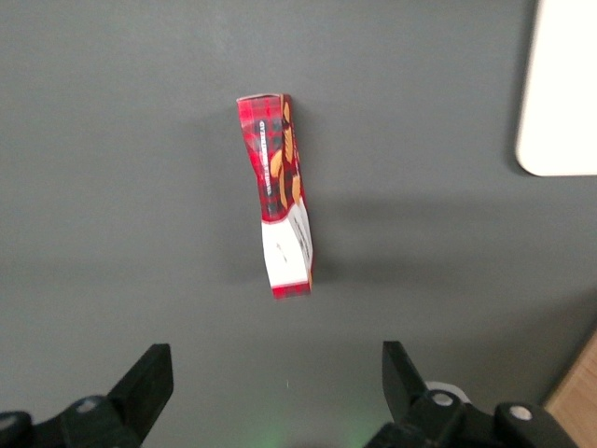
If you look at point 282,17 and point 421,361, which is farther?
point 421,361

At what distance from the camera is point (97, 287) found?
0.51 metres

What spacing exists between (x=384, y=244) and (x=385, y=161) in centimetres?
11.1

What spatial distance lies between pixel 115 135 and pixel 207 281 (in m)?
0.22

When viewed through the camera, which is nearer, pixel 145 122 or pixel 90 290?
pixel 145 122

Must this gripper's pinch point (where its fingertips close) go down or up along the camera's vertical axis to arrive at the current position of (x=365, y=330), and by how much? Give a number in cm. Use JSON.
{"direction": "down", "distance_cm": 9.6}

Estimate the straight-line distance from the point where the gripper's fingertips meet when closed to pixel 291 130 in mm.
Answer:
301

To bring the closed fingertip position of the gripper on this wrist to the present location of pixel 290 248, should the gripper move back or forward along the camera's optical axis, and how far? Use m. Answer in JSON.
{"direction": "forward", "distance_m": 0.215}

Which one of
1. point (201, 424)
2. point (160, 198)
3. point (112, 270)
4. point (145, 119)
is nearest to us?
point (145, 119)

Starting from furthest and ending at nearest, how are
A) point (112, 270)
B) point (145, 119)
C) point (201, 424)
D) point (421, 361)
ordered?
point (201, 424) > point (421, 361) > point (112, 270) > point (145, 119)

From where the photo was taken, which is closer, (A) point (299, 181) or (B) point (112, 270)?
(A) point (299, 181)

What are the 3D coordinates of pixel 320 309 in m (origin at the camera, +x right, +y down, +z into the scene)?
(0.028, 0.115, 0.518)

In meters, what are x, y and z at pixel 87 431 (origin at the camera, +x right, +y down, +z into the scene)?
(-0.054, 0.051, 0.091)

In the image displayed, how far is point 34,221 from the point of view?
48.4 cm

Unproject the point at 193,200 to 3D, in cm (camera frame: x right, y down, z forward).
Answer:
(-14.0, -3.7, 47.1)

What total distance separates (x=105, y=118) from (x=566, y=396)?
0.74 meters

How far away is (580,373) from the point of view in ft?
1.70

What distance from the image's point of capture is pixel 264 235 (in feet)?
1.24

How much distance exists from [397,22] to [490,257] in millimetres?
319

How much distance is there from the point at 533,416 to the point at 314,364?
1.587 feet

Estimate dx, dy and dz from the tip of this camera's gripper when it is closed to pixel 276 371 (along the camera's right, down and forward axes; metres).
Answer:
(-0.025, 0.165, 0.389)

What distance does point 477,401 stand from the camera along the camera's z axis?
1.853 feet

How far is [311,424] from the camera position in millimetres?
585

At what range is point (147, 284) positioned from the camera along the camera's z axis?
510 mm

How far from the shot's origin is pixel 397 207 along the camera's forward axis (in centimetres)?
46.9

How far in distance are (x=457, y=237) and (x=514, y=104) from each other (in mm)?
175

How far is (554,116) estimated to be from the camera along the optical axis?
1.408 ft
